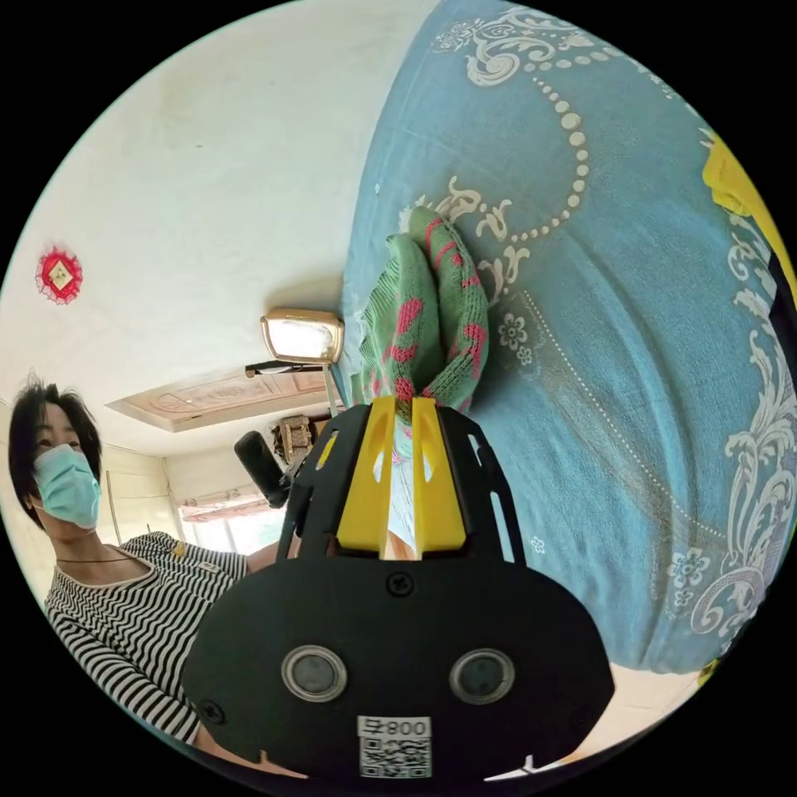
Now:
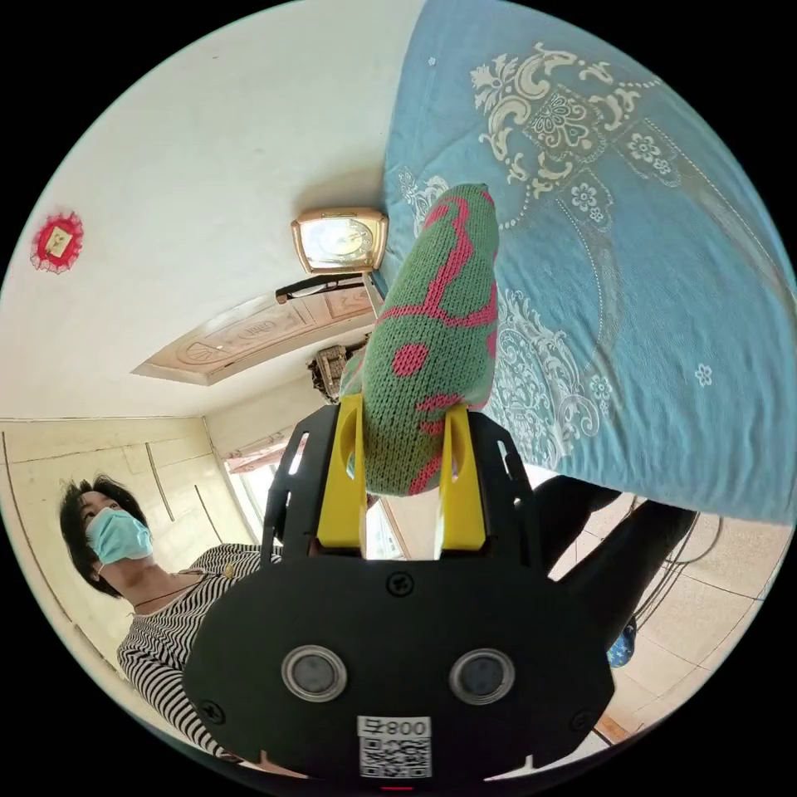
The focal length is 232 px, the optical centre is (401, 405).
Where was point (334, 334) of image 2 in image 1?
[298, 406]
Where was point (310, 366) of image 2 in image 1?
[274, 431]
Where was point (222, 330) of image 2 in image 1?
[193, 388]
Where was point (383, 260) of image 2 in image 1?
[340, 357]
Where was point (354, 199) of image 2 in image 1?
[316, 304]
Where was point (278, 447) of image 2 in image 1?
[233, 503]
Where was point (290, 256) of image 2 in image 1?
[259, 343]
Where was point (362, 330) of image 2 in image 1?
[325, 404]
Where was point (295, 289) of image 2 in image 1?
[263, 367]
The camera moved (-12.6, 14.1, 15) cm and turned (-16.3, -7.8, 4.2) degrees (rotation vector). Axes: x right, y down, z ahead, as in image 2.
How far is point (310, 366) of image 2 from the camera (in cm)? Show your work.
Match in image 1: (274, 431)
Lens distortion: too large to triangulate
Depth by eye ~ 314.3 cm
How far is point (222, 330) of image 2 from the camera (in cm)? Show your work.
Match in image 1: (193, 388)
Lens distortion: too large to triangulate
Depth by eye ~ 160.4 cm
